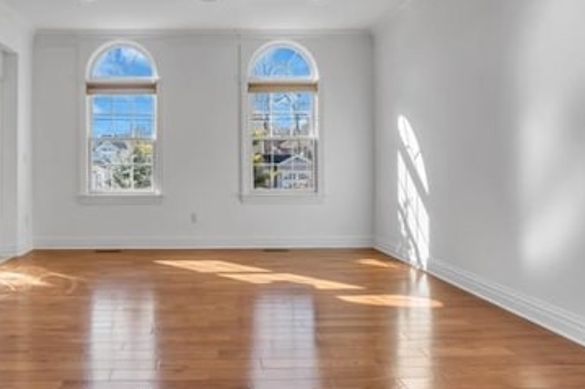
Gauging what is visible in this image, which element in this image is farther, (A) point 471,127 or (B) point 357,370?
(A) point 471,127

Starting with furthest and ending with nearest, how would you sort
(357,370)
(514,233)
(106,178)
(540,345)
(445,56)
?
(106,178), (445,56), (514,233), (540,345), (357,370)

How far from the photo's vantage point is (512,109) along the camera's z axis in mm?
4123

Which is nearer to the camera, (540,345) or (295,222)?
(540,345)

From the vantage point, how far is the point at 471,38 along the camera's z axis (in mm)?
4663

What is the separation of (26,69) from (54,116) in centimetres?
66

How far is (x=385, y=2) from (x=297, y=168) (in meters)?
2.27

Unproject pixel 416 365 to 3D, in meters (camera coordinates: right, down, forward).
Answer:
(0.59, 0.83, 2.96)

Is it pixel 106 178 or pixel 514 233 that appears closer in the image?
pixel 514 233

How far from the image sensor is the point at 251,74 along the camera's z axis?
7016 millimetres

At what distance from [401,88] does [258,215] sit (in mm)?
2266

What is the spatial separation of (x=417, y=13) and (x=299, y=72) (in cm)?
183

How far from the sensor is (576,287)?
352 cm

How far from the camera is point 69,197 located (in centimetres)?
664

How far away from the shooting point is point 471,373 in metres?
2.89

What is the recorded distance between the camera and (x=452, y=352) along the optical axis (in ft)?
10.5

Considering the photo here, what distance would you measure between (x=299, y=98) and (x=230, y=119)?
92cm

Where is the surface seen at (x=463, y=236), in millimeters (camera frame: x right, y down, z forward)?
(1352, 330, 4892)

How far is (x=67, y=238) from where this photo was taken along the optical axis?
667cm

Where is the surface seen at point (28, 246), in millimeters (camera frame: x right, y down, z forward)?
(-3170, 635, 6443)

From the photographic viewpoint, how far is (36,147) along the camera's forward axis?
653cm

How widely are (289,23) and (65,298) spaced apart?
4.10 meters

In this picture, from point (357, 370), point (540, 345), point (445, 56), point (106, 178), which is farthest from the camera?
point (106, 178)
